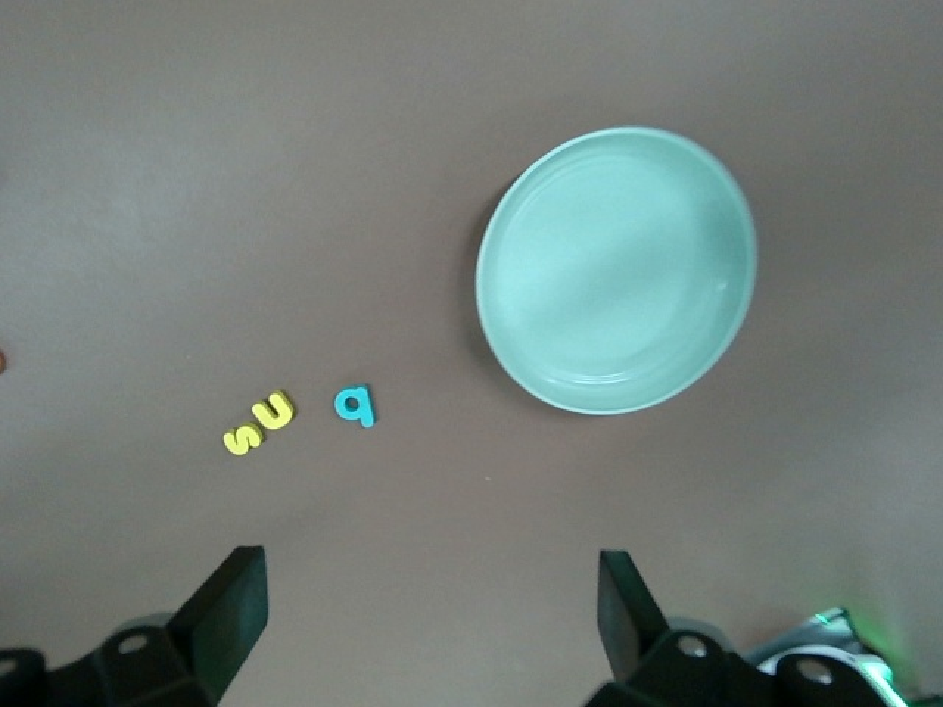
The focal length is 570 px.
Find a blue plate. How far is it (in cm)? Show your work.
Pixel: (613, 283)
Edges: (511, 375), (722, 165)
Span in the image = √((722 - 511)² + (375 - 165)²) = 298 px
True span ≈ 19.8 cm
Depth = focal length · true span / span in the image = 570 · 19.8 / 298 = 37.9 cm
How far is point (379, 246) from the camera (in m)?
0.385
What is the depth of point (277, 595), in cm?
46.0
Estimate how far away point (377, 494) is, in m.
0.443
